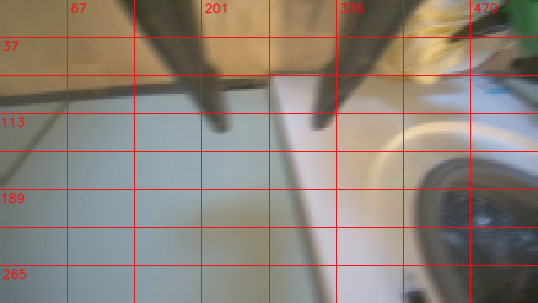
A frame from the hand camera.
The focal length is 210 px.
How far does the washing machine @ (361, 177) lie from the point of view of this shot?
11.6 inches
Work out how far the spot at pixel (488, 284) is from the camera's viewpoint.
18.9 inches
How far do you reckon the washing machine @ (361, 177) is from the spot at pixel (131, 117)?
15.8 inches
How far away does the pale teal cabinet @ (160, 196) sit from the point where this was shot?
10.6 inches
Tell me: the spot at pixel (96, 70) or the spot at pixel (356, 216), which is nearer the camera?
the spot at pixel (356, 216)
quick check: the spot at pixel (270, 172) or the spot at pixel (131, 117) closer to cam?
the spot at pixel (270, 172)
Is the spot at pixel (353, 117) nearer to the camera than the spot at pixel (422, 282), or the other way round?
the spot at pixel (422, 282)
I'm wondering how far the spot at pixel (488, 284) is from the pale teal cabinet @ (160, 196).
30.5 inches
